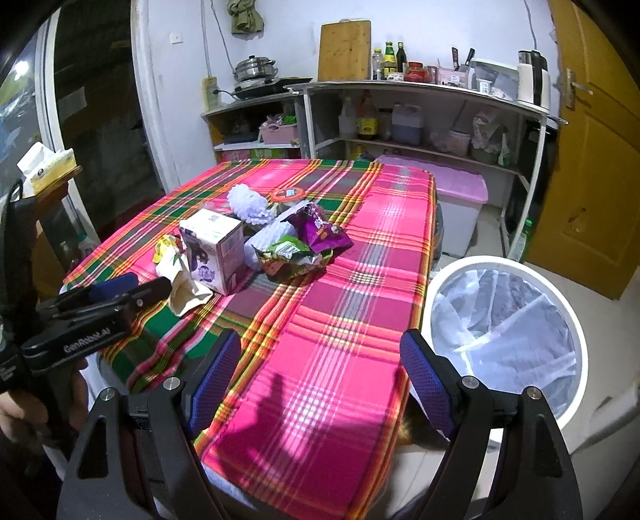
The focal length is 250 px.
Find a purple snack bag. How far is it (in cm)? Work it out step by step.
Location: (323, 235)
Endpoints: (297, 210), (336, 248)
Span in the image = sqrt((336 - 297)**2 + (248 - 210)**2) = 54 px
True span ~ 5.6 cm
Distance from the camera = focal length * true span / span in the image = 250 * 5.6 / 54 = 25.9 cm
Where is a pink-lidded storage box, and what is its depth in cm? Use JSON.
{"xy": [463, 194], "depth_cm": 77.9}
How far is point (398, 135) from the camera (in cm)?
107.5
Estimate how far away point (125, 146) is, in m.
2.04
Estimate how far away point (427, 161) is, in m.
1.06
